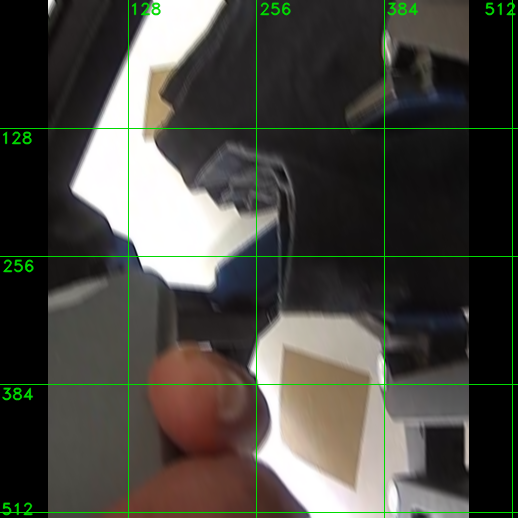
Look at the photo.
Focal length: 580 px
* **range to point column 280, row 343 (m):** 0.218
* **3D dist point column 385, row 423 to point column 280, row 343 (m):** 0.055
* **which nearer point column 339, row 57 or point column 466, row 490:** point column 466, row 490
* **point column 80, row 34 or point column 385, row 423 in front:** point column 80, row 34
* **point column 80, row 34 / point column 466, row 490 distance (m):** 0.099
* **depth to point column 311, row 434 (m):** 0.202
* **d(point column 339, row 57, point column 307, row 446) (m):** 0.140
